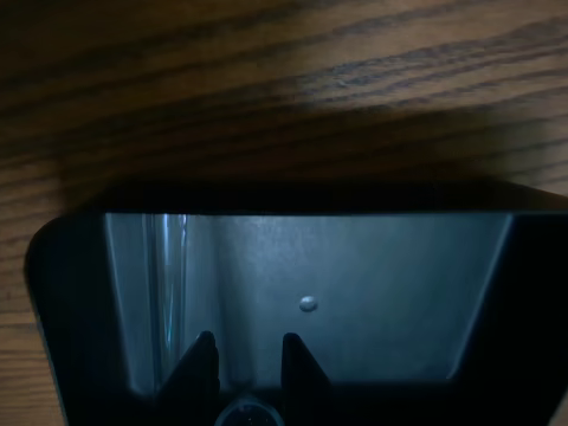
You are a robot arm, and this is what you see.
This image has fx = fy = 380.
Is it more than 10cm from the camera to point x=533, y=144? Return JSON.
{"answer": true}
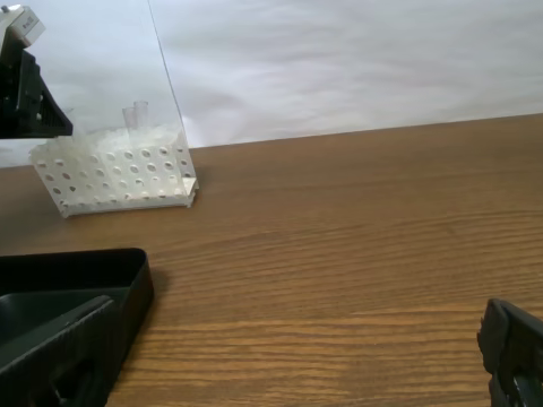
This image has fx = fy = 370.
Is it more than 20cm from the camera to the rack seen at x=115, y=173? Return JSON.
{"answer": true}
